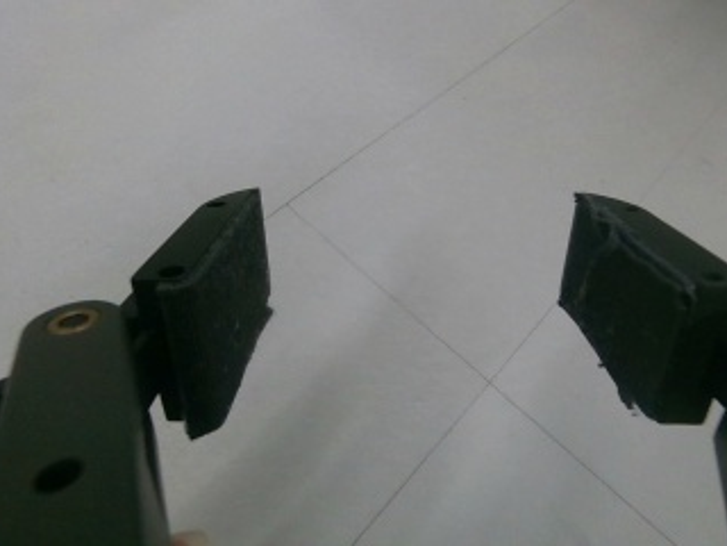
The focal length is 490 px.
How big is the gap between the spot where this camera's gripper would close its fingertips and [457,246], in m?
0.071

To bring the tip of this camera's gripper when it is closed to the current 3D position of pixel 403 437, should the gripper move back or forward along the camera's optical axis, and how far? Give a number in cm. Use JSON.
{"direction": "forward", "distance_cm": 3.3}

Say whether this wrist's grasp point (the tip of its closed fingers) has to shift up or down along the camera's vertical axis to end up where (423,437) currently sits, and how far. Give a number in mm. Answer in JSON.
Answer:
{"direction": "down", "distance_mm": 52}

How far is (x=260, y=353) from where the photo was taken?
0.151m

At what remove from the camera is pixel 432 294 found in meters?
0.164

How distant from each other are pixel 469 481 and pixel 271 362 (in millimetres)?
66

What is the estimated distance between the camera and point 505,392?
0.149 m

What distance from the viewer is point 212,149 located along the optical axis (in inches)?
7.49

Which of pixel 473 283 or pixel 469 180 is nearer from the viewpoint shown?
pixel 473 283

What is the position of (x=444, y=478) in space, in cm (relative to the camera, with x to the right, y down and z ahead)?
(2.2, 5.7, 13.5)

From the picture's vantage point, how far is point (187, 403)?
86 millimetres

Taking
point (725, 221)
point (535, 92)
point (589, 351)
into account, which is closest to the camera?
point (589, 351)

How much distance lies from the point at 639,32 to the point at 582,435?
21.6cm

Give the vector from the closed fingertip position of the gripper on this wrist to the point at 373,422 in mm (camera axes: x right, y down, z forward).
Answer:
(-6, 48, 35)

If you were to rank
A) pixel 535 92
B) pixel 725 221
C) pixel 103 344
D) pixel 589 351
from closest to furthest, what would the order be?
pixel 103 344, pixel 589 351, pixel 725 221, pixel 535 92

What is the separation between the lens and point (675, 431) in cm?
14.5

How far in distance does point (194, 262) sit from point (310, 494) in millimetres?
79

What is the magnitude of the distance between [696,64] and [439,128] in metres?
0.145

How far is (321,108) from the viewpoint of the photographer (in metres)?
0.205

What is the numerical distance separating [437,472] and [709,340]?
0.273ft

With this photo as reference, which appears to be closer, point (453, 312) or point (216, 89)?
point (453, 312)

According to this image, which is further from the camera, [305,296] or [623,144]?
[623,144]

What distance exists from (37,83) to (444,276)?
0.179 m

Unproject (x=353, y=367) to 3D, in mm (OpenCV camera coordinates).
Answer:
(-3, 29, 150)

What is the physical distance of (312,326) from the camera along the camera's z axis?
6.15 inches

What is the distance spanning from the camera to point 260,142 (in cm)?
19.3

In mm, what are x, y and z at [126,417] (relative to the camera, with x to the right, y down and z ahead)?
(-29, 18, 62)
